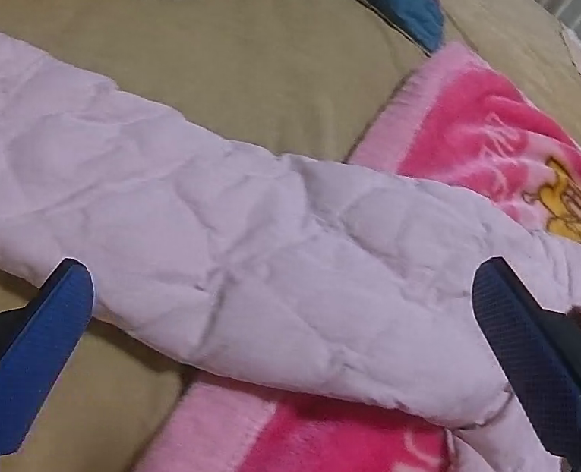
> Is the distance from the camera to point [267, 58] smaller than the distance from the camera to point [96, 236]? Answer yes or no.
No.
> Give the 3D distance separating point [412, 395] and point [257, 243]. Measure in mm. Leave out the unit.
120
> Give me the depth of point [257, 243]. Measure in mm. Leave out the unit.
263
> Point [307, 326] — depth (mm)? Leave out the unit.
238
